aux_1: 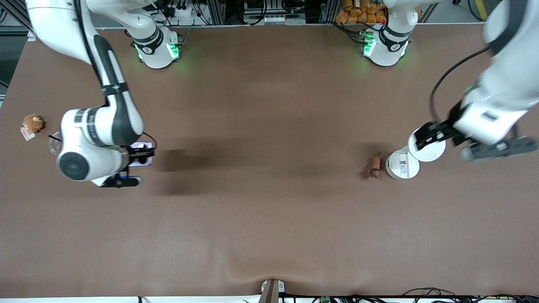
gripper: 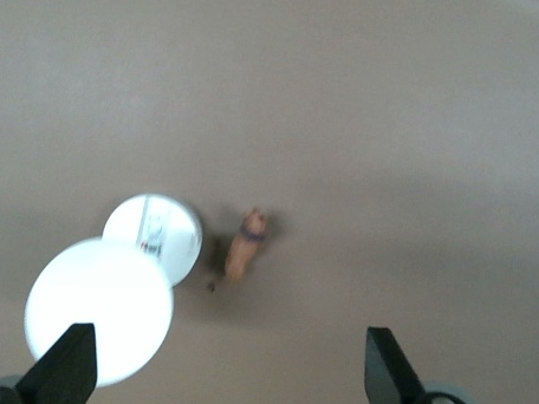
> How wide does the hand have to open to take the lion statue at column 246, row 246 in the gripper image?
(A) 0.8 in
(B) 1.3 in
(B) 1.3 in
